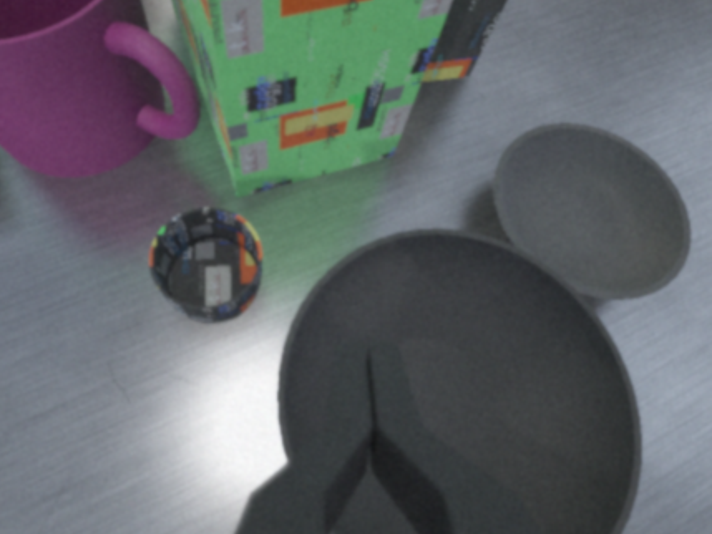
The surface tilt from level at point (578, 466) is 53 deg.
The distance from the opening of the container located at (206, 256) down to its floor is 2.3 centimetres.
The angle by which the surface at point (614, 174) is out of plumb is 46 deg.
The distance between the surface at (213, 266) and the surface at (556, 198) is 15.2 centimetres.
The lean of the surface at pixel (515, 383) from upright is 63 deg.
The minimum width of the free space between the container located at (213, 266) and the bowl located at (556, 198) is 9.4 centimetres.
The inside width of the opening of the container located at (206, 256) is 3.6 centimetres.
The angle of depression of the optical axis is 66 deg.
